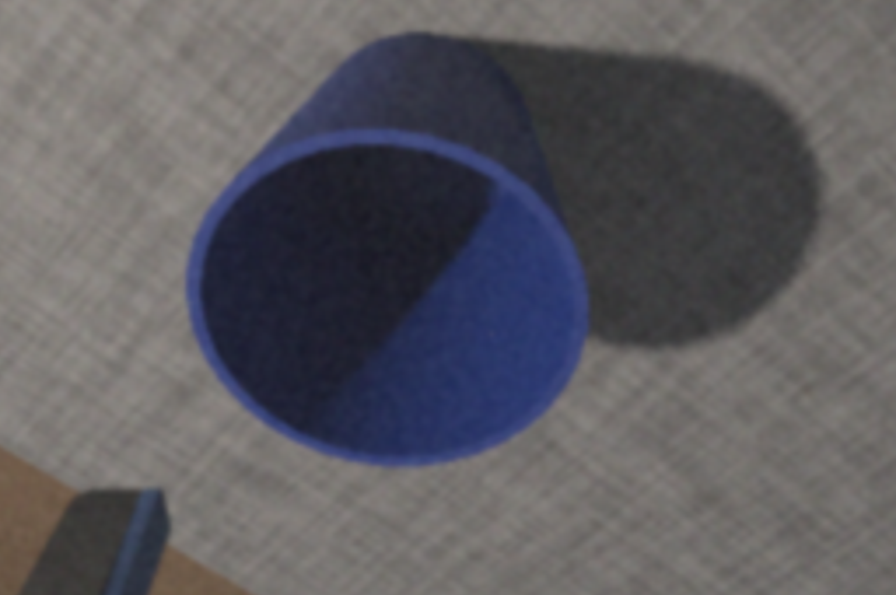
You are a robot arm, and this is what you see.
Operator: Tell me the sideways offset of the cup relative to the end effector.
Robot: Looks like 4.6 centimetres to the left.
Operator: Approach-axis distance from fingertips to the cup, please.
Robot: 18.2 centimetres forward.
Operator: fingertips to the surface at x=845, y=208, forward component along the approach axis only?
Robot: Approx. 20.3 centimetres.
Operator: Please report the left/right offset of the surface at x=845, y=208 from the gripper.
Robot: 8.1 centimetres to the right.
